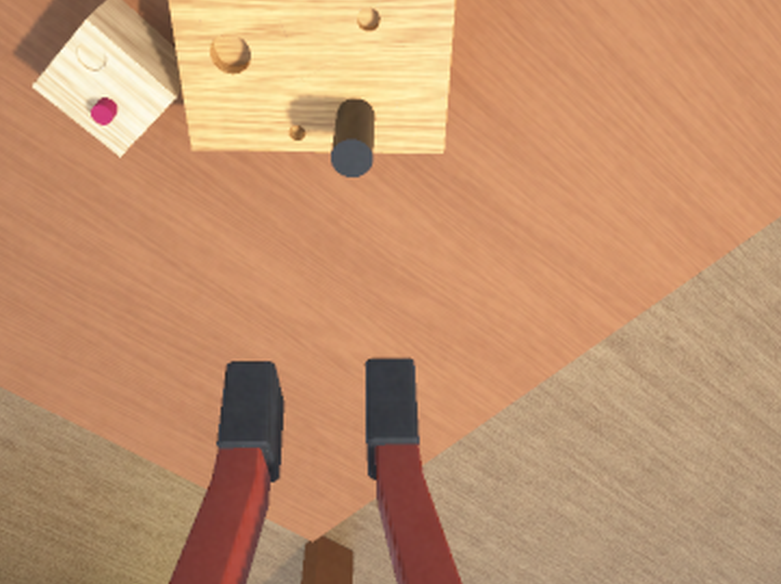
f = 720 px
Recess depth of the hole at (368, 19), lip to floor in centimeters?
0.8
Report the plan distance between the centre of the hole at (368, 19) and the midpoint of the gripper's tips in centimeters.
2.6
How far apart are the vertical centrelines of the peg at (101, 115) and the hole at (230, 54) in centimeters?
8.9
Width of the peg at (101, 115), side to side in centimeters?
1.3
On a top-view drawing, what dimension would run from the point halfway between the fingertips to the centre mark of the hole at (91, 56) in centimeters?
16.6
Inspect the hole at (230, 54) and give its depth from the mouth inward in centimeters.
1.3
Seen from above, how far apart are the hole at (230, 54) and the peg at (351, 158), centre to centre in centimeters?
7.7
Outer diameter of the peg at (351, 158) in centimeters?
2.2
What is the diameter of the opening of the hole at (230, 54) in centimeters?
2.3
